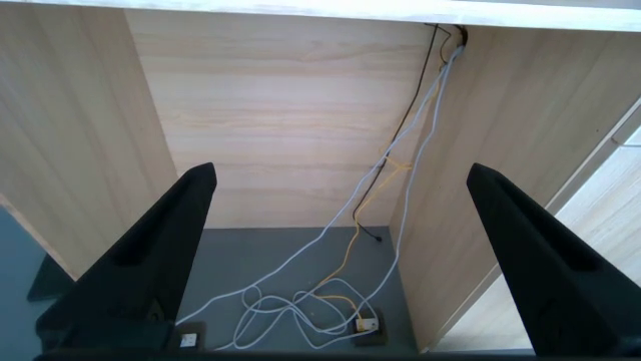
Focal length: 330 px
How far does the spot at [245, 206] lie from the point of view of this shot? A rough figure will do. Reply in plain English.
119cm, roughly.
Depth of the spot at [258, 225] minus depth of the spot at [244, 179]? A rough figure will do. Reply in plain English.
Looks like 18cm.
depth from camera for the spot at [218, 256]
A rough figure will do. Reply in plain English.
It's about 121cm away.
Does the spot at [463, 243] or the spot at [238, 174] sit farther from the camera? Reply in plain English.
Farther: the spot at [238, 174]
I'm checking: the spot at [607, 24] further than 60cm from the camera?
No
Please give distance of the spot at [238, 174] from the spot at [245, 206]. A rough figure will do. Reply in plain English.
About 15cm apart.
